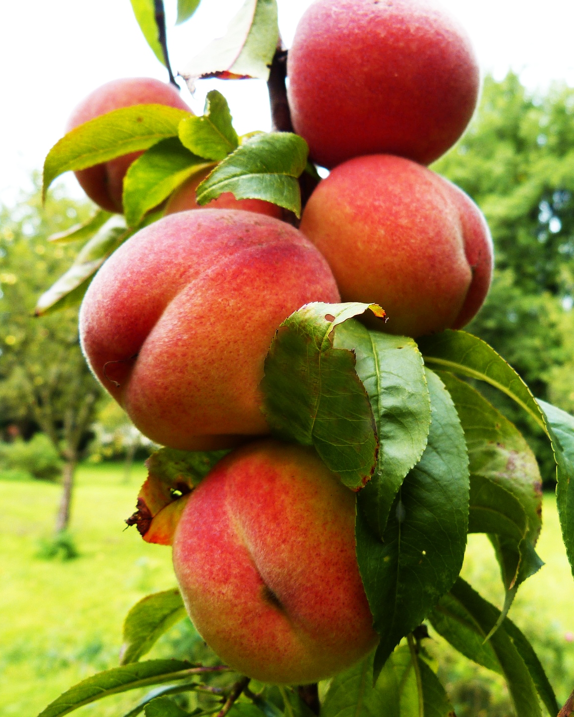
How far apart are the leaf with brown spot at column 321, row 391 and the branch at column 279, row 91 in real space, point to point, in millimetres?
129 millimetres.

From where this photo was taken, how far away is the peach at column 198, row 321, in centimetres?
26.1 centimetres.

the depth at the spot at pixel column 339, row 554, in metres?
0.258 metres.

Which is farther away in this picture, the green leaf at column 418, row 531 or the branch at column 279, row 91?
The branch.

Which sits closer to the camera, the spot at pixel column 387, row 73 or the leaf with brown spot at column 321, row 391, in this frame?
The leaf with brown spot at column 321, row 391.

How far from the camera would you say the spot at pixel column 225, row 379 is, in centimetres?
26.2 centimetres.

